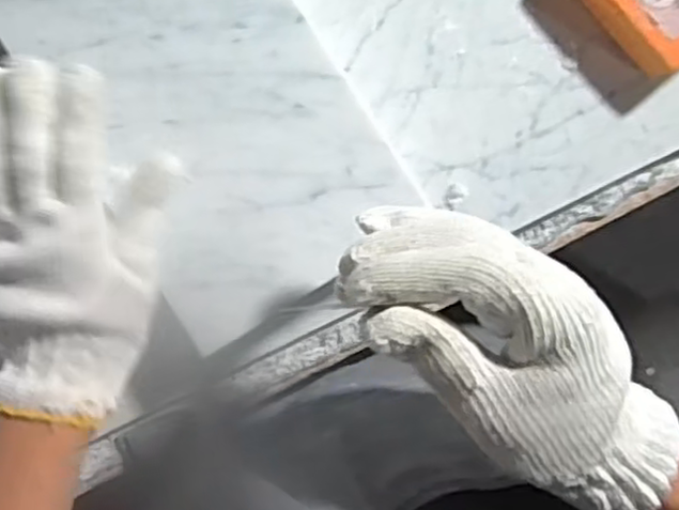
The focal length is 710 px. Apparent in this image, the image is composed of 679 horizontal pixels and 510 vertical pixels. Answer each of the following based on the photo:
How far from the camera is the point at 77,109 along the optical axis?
31.7cm

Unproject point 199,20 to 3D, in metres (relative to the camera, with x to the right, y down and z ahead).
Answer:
(-0.077, -0.130, 0.378)

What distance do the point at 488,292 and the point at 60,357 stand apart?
0.637 feet

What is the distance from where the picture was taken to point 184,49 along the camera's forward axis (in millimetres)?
379

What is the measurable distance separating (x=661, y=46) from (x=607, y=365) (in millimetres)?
225

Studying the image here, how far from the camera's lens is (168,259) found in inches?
15.10

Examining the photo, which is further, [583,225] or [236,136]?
[583,225]

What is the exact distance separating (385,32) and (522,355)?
232 millimetres

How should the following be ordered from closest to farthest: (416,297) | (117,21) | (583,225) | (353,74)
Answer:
(416,297) < (117,21) < (353,74) < (583,225)

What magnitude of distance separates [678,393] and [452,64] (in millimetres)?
1039

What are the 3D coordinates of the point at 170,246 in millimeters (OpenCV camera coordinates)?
(-92, -5, 383)

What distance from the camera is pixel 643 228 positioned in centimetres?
139.0

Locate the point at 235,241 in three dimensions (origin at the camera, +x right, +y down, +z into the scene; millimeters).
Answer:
(-58, -8, 395)

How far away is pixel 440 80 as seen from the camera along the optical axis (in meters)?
0.451

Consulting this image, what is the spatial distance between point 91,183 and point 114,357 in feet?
0.282

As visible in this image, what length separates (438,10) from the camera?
444 millimetres

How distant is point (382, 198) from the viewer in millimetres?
397

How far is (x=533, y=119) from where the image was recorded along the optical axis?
46.3 centimetres

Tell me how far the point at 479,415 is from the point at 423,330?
0.038 metres

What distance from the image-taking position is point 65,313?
1.049ft

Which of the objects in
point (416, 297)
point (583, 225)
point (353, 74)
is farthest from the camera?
point (583, 225)

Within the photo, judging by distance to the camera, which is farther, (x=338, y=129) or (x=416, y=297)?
(x=338, y=129)
